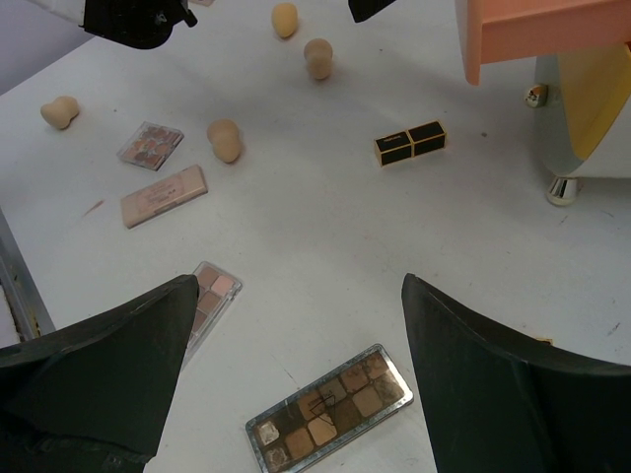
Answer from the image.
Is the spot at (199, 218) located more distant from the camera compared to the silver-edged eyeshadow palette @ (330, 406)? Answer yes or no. Yes
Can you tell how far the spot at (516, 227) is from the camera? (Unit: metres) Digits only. 0.361
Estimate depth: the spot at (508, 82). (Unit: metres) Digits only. 0.455
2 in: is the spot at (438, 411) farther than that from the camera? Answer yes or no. Yes
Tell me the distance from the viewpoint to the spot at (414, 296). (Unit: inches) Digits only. 5.3
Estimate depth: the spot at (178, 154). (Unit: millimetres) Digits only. 509
